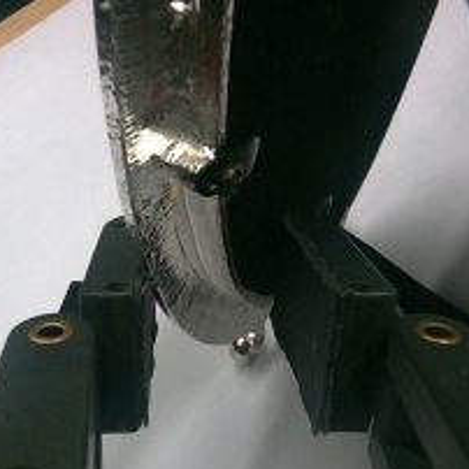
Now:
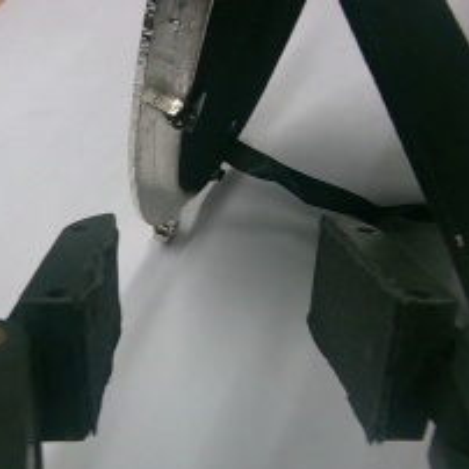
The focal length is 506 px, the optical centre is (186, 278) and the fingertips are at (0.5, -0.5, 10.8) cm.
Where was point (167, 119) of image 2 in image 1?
[188, 180]
